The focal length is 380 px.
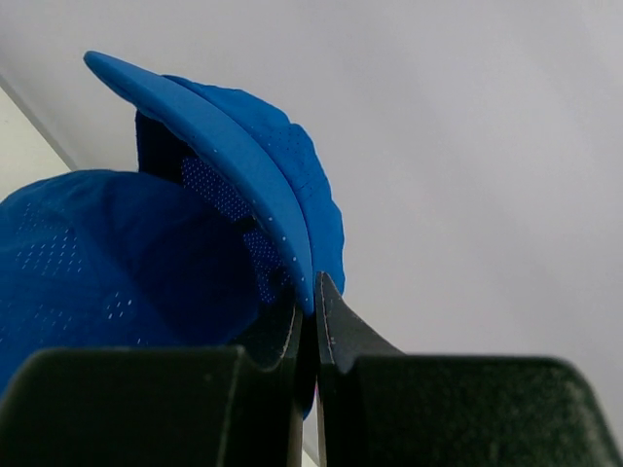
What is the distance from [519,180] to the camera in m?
0.42

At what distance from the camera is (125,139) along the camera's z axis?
499 mm

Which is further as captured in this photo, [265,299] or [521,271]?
[521,271]

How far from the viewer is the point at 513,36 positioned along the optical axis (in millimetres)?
387

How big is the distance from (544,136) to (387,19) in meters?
0.21

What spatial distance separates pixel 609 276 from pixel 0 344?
551mm

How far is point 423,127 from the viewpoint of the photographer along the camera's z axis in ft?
1.40

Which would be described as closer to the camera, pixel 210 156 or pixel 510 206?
pixel 210 156

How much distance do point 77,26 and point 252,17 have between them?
23.0 cm

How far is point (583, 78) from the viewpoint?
0.39 metres

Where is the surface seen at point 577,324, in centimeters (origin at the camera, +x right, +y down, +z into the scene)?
(32.2, 10.4, 45.7)

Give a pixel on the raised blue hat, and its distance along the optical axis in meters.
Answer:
[243, 165], 0.107 meters

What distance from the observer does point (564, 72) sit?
0.39 meters

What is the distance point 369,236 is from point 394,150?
0.11 m

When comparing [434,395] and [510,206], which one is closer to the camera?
[434,395]

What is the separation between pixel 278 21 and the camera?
1.396 feet

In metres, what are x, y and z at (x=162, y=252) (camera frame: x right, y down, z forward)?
(-0.074, 0.007, 0.186)

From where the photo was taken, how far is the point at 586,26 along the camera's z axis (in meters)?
0.37
